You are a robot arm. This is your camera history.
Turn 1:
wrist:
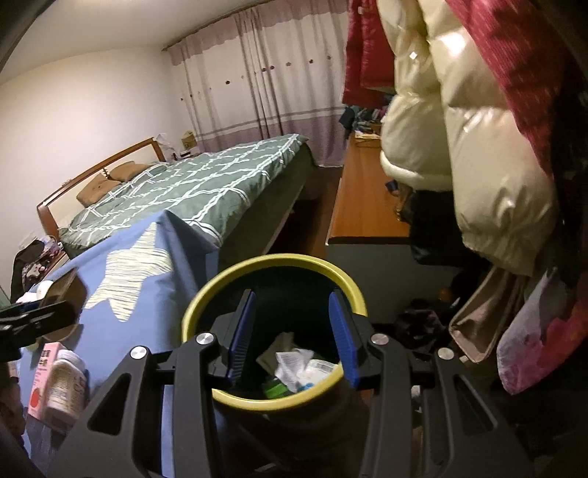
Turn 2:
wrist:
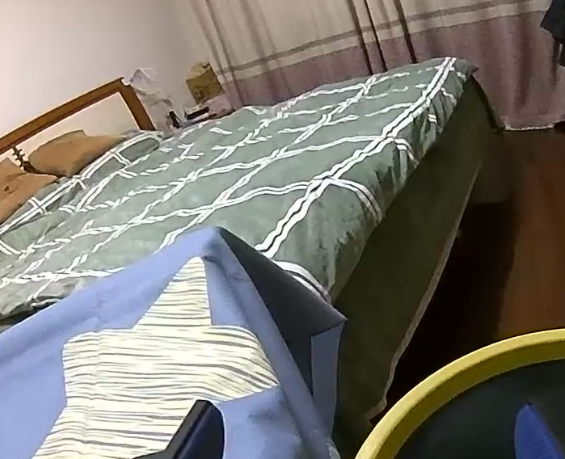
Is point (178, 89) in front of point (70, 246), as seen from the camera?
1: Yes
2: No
2
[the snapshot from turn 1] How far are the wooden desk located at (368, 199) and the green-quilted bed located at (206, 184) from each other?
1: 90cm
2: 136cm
1
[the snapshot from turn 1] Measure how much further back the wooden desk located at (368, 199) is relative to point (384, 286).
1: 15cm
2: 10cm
2
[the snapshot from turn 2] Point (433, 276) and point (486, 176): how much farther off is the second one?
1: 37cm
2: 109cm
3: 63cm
2
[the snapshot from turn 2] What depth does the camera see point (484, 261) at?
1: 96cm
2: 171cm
2
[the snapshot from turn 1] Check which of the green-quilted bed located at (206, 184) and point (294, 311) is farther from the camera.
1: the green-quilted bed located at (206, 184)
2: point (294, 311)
1
